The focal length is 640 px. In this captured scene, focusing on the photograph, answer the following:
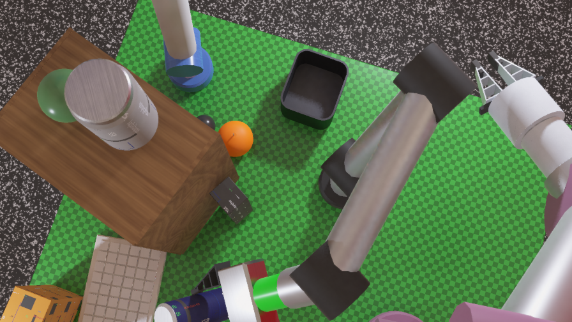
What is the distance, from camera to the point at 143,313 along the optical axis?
112.9cm

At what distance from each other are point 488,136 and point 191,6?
1.251m

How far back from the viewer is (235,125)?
3.763 feet

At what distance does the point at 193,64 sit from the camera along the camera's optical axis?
108.8 cm

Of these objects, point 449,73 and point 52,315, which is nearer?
point 449,73

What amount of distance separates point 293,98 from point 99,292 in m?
0.501

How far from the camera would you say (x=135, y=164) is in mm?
810

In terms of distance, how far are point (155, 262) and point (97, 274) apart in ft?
0.342

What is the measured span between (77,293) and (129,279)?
102 millimetres

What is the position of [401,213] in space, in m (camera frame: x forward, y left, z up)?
(1.177, -0.213, -0.097)

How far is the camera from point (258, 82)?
4.004 feet

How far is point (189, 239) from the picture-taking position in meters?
1.117

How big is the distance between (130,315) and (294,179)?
38.2 cm

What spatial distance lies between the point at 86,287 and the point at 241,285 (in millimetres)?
379

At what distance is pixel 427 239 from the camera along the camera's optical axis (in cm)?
116.9

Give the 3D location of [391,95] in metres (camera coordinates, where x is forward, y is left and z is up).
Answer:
(1.217, -0.202, 0.125)

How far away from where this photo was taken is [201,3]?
212.9 cm

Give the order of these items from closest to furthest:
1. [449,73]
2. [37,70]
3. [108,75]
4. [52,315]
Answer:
[108,75] → [449,73] → [37,70] → [52,315]

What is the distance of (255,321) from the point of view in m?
0.886

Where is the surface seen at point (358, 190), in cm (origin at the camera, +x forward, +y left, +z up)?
(80.3, -9.2, -3.7)

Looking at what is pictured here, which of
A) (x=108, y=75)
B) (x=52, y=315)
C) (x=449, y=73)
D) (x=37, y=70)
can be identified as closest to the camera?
(x=108, y=75)

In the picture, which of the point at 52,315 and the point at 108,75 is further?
the point at 52,315
